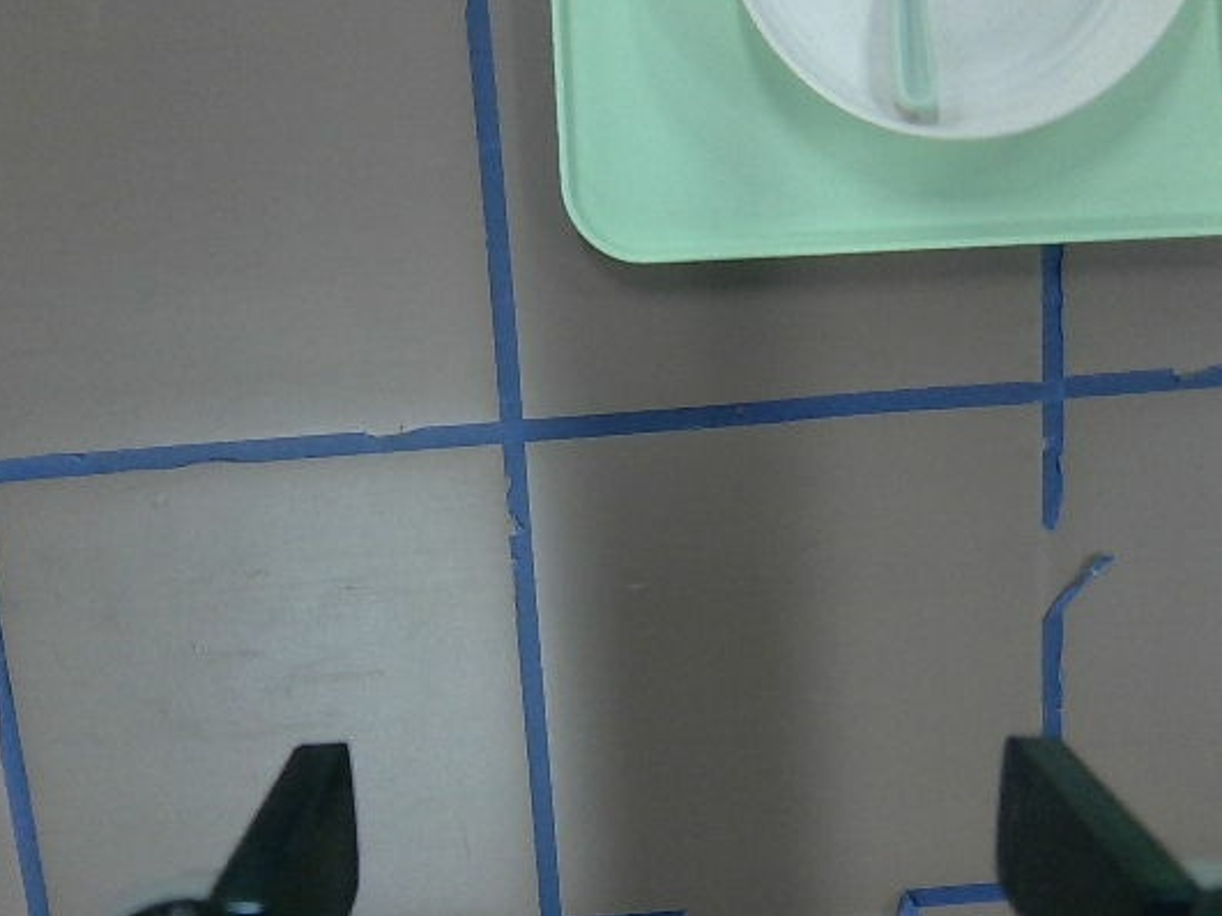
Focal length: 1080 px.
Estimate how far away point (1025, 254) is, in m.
0.467
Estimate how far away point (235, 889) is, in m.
0.110
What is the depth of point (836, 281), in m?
0.467
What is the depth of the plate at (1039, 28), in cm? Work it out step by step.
Real span ≈ 15.5 cm
Edges: (774, 49), (1151, 49)
Span in pixels = 1151 - 774 = 377 px
Distance from the camera = focal length · real span / span in pixels = 1080 · 15.5 / 377 = 44.4 cm
